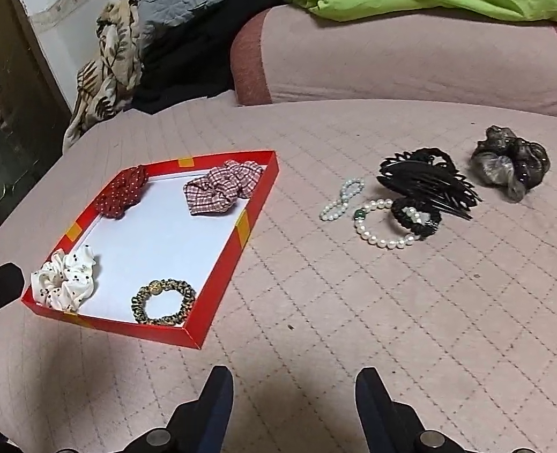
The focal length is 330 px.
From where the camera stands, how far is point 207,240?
33.5cm

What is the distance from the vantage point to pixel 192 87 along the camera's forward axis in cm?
75.6

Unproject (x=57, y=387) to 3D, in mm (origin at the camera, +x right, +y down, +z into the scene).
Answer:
(-217, 141, 235)

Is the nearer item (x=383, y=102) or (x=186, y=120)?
(x=383, y=102)

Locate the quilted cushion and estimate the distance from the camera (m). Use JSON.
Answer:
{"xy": [406, 327], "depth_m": 0.219}

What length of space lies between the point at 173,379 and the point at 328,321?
0.128 meters

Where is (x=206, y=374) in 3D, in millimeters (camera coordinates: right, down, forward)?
(-54, 108, 221)

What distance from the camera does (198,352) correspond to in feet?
0.780

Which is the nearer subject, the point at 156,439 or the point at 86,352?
the point at 156,439

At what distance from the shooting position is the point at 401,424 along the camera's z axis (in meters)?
0.073

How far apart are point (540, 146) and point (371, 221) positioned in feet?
0.763

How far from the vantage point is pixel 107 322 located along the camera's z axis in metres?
0.254

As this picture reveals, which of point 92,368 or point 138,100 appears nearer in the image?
point 92,368

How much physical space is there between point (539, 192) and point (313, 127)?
1.107 feet

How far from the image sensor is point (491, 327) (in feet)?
0.653

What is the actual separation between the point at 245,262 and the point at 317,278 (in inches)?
2.87

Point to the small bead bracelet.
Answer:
(342,198)

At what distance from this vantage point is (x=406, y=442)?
0.214 feet

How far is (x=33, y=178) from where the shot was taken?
1.005m
